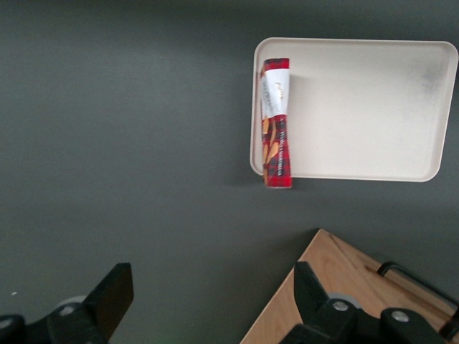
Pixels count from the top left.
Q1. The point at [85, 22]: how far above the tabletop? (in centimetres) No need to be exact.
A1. Roughly 0 centimeters

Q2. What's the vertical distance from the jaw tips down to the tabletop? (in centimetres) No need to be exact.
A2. Roughly 42 centimeters

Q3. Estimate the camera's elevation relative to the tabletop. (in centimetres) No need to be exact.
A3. Roughly 57 centimeters

